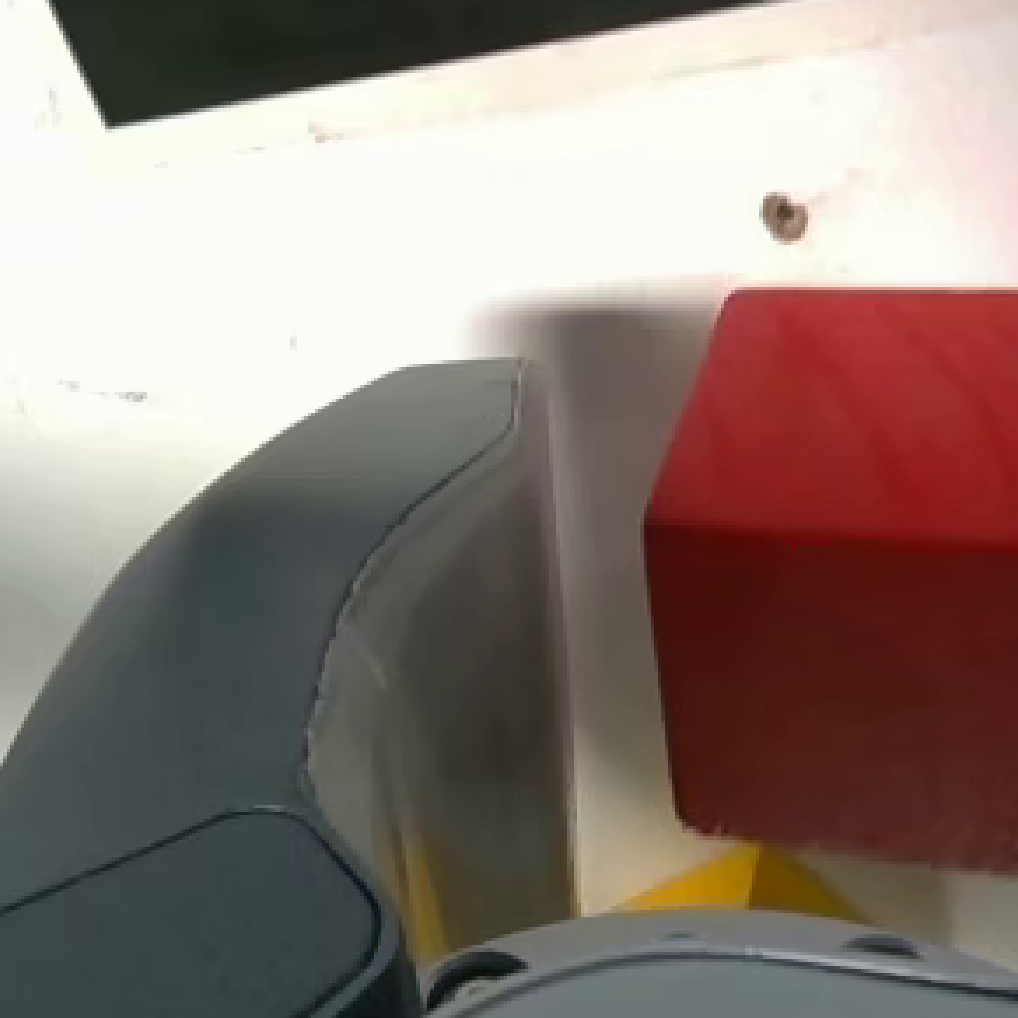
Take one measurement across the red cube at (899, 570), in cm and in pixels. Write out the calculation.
True size ≈ 5.4 cm
Endpoints: (899, 292), (899, 858)
Size in the image = 858 - 292 = 566 px
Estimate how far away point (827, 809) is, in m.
0.12
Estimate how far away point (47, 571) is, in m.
0.21
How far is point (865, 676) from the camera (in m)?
0.11
